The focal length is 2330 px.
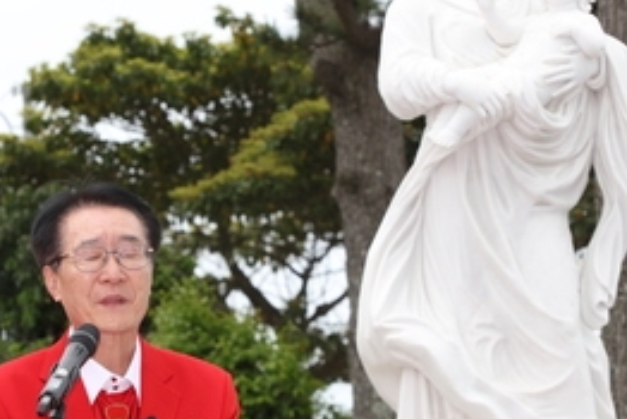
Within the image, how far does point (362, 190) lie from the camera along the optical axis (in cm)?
1332

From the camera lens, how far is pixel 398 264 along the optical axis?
6928 millimetres

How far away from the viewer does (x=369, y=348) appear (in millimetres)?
6921

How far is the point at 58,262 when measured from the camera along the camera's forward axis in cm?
379

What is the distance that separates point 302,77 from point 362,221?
1252 millimetres

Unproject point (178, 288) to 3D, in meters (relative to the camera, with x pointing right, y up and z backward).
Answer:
(-0.89, -0.52, -15.33)

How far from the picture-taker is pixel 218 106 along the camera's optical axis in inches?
762

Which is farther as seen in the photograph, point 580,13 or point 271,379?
point 271,379

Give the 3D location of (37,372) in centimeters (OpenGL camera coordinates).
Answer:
(-44, -26, -374)

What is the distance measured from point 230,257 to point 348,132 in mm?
5867

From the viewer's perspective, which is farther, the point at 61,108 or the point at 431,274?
the point at 61,108

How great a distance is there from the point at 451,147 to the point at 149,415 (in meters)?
3.22

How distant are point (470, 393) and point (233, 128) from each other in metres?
12.8

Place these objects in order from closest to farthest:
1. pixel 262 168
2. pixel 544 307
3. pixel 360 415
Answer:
pixel 544 307, pixel 360 415, pixel 262 168

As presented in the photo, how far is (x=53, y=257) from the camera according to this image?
3808mm

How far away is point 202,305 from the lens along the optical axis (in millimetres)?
14614

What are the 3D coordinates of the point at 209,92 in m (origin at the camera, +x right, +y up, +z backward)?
(-0.85, 0.96, -19.14)

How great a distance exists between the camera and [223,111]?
19.4 metres

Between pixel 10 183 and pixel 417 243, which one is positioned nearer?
pixel 417 243

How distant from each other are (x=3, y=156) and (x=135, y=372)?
15174 mm

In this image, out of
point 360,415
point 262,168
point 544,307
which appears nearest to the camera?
point 544,307

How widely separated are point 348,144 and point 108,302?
31.8ft

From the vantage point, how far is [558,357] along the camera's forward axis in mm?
6811
